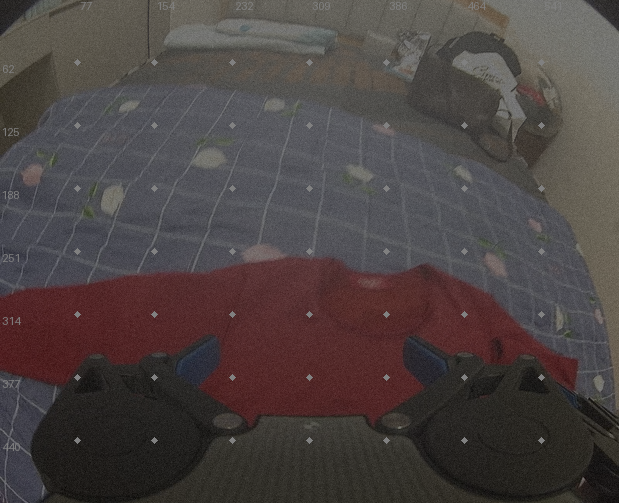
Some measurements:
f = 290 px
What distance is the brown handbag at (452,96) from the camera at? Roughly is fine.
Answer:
Approximately 69 centimeters.
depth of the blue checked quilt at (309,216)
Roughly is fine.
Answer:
Approximately 38 centimeters.
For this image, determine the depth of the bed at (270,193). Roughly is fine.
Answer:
Approximately 38 centimeters.
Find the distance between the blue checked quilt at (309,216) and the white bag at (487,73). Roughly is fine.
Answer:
Approximately 110 centimeters.
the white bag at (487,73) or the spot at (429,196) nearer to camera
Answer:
The spot at (429,196).
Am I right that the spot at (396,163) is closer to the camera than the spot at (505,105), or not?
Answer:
Yes.
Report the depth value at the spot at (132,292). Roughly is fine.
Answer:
Approximately 27 centimeters.
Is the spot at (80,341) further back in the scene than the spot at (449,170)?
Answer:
No.
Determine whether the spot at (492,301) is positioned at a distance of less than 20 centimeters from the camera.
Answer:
No.
